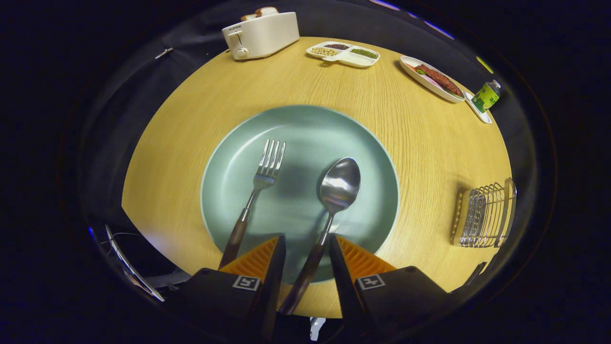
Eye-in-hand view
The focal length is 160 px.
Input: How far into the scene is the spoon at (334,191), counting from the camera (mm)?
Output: 152 millimeters
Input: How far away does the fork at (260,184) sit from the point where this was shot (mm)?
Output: 160 millimeters
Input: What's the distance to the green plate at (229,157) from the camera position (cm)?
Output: 16.2 centimeters
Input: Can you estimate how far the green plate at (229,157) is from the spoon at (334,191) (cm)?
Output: 12.4 centimeters
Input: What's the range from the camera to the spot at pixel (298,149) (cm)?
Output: 17.2 centimeters
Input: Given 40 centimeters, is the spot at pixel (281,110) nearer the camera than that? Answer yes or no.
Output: yes
